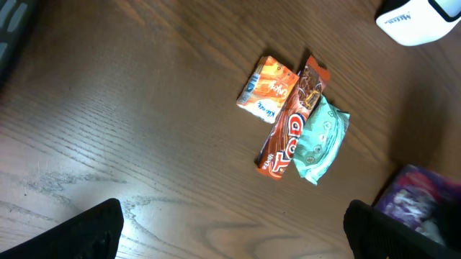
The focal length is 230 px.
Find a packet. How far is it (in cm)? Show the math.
Position in the image: (277, 151)
Opposite edges: (266, 174), (320, 67)
Span in the image = √((320 - 266)² + (174 - 67)²) = 120 px
Actual span ≈ 16.8 cm
Depth = focal length × actual span / span in the image = 230 × 16.8 / 120 = 32.2 cm
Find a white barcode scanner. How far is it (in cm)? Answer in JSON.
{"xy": [416, 21], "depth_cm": 31.0}
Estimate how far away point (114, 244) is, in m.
0.10
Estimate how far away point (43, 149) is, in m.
0.26
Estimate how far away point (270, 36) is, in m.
0.31
